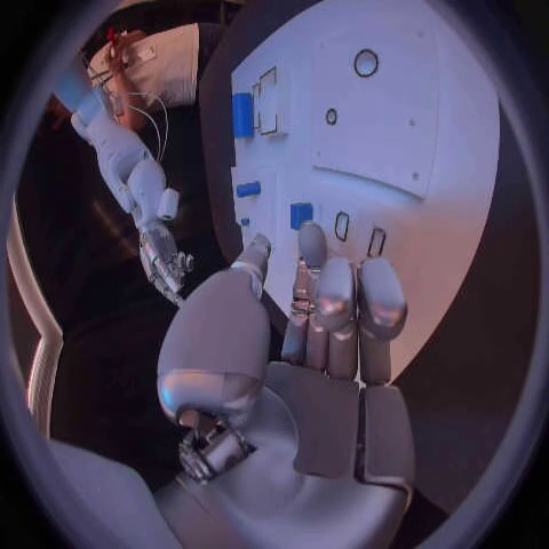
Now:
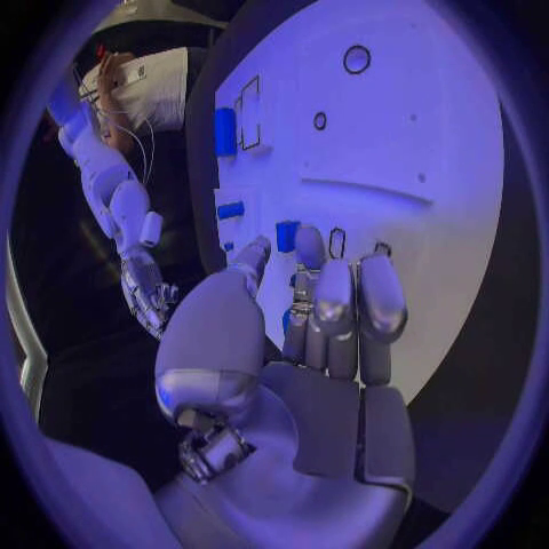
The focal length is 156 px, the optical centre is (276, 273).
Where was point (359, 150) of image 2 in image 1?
[364, 146]
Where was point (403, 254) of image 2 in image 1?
[398, 241]
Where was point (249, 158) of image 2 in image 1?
[266, 141]
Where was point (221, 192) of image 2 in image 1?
[237, 171]
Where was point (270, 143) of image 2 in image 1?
[286, 130]
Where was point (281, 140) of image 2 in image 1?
[296, 128]
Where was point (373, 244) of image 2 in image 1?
[371, 229]
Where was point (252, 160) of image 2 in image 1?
[268, 143]
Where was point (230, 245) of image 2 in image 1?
[246, 220]
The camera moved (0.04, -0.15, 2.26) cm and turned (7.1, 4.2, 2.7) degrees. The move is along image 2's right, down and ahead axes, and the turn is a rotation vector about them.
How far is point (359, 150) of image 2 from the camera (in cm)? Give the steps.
Same point in image 1: (364, 146)
Lens distortion: too large to triangulate
Depth ≈ 8.5 cm
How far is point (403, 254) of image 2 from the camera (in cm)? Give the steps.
Same point in image 1: (398, 241)
Lens distortion: too large to triangulate
Depth ≈ 8.5 cm
